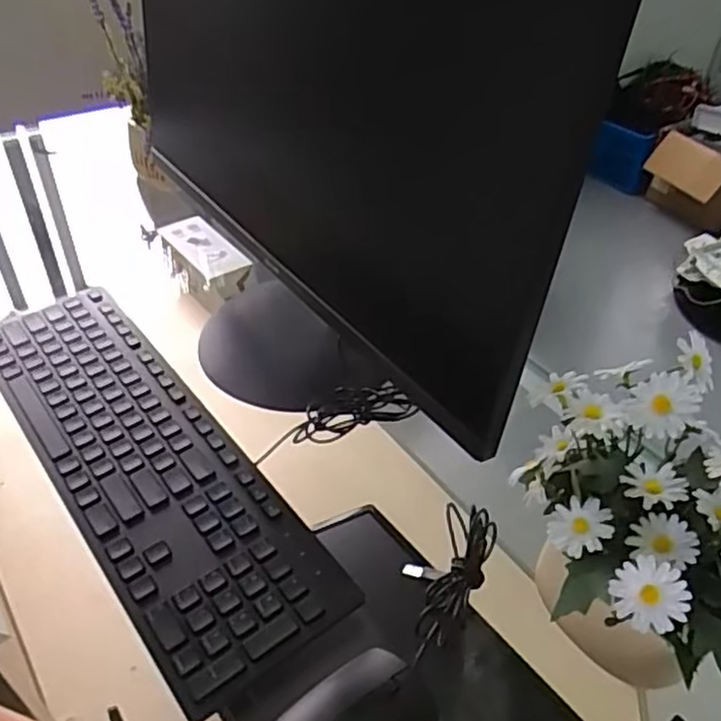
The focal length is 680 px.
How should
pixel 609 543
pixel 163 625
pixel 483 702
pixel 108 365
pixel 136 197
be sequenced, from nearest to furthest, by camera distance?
pixel 609 543
pixel 163 625
pixel 483 702
pixel 108 365
pixel 136 197

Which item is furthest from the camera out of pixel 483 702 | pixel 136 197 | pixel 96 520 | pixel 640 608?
pixel 136 197

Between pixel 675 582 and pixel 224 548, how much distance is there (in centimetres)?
29.0

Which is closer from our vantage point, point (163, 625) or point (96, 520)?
point (163, 625)

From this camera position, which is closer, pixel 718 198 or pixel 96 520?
pixel 96 520

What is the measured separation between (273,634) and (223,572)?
0.061 m

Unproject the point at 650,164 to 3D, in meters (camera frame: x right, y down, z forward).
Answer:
(1.103, -0.744, 2.567)

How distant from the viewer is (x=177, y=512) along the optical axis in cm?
49.3

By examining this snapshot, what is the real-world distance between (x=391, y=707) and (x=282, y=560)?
123 millimetres

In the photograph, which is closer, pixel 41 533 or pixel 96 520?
pixel 96 520

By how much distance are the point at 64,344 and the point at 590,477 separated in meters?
0.474

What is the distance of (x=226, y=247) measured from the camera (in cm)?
116.1

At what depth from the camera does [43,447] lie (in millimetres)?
545

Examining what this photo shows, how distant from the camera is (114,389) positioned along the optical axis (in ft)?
1.907

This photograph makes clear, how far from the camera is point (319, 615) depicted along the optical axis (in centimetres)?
42.5

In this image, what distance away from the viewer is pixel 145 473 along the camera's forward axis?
0.517 meters

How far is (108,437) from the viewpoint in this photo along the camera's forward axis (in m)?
0.546

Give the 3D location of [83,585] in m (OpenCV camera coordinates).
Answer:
(-0.323, 0.265, 0.801)

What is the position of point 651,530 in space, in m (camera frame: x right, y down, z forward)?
(0.162, 0.095, 0.364)

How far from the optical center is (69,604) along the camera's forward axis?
2.609ft

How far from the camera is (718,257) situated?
7.029 feet

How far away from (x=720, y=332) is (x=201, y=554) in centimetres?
216.8

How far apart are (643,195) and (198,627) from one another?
8.897ft
